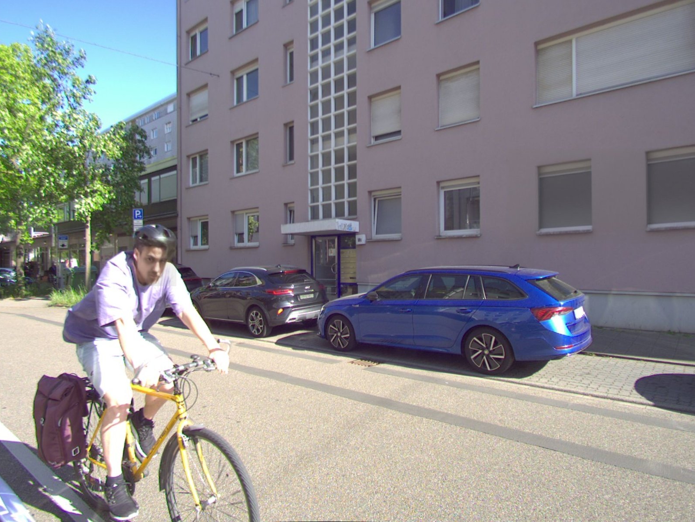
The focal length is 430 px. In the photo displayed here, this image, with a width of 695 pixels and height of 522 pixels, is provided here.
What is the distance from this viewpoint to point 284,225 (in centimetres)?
1523

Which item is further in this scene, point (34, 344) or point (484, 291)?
point (34, 344)

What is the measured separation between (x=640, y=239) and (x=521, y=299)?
4.39m

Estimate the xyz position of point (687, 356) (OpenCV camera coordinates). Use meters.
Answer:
(5.09, 1.38, 6.73)

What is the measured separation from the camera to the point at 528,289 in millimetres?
5960

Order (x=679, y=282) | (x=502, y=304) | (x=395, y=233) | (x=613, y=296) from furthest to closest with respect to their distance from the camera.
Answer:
(x=395, y=233), (x=613, y=296), (x=679, y=282), (x=502, y=304)

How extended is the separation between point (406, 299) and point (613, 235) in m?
5.00

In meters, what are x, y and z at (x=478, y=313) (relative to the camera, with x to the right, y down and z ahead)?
(1.83, 0.71, 6.13)

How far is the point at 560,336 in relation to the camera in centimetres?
560

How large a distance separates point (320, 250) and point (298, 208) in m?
1.61

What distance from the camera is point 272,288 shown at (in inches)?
365

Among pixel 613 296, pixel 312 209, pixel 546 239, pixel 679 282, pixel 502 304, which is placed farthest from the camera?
pixel 312 209

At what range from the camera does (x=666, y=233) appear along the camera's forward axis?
8.42 meters

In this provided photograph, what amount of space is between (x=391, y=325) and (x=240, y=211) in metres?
11.4

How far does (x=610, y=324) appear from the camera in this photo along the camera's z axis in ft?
29.5

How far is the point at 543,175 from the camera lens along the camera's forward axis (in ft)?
32.8

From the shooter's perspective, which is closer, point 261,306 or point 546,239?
point 261,306

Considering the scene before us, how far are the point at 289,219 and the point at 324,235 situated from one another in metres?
1.94

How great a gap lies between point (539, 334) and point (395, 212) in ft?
24.4

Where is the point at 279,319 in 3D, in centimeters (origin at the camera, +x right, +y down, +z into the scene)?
(-141, 118, 886)

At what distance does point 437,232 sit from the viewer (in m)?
11.4

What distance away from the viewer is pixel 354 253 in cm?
1348
